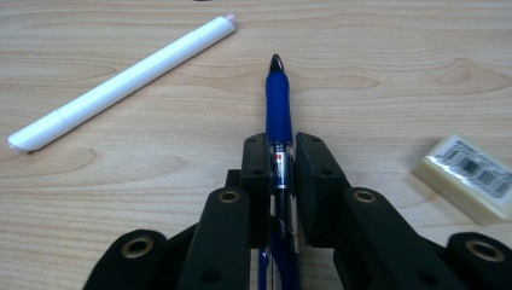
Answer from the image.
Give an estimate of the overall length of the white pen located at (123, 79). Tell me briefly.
My estimate is 14.3 centimetres.
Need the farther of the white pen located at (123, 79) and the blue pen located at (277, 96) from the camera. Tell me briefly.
The white pen is deeper.
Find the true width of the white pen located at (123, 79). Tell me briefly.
Around 1.4 centimetres across.
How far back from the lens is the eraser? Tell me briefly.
Its depth is about 9.9 centimetres.
